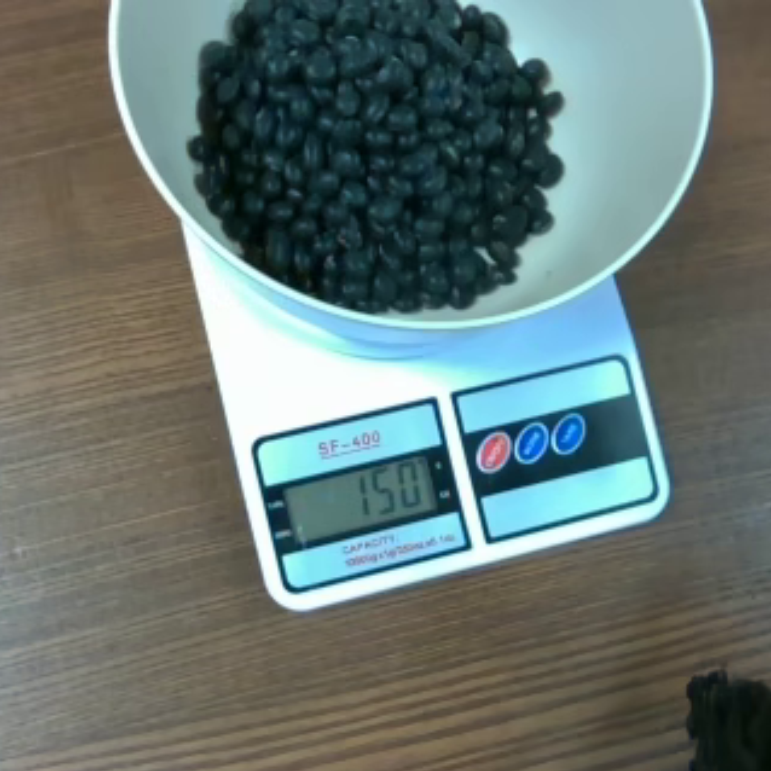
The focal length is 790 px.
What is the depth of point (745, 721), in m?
0.090
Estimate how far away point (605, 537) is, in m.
0.300
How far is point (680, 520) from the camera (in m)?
0.303
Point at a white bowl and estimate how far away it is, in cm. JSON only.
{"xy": [622, 47], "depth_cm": 25.3}
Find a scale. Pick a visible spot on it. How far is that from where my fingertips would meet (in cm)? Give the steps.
Where the fingertips would meet: at (342, 715), depth ≈ 9.5 cm
Scale: at (438, 462), depth ≈ 28.0 cm
Ahead = object depth − fingertip depth = 28.0 − 9.5 = 18.5 cm
Right of the fingertips ≈ 3.2 cm
Down from the fingertips ≈ -2.5 cm
Total distance = √(ahead² + right² + down²) = √(18.5² + 3.2² + (-2.5)²) = 18.9 cm
